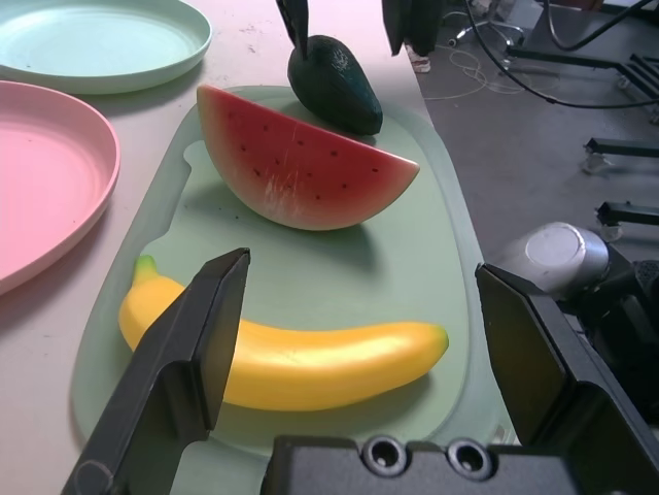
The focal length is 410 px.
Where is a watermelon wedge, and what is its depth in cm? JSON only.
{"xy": [307, 177], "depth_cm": 23.9}
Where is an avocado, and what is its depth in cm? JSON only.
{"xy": [331, 85], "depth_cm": 31.5}
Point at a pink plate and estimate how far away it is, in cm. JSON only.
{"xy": [58, 144], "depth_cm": 28.2}
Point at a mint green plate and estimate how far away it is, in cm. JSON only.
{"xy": [394, 267], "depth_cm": 25.8}
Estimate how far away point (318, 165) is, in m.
0.232
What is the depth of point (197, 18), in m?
0.405
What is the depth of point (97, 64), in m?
0.352
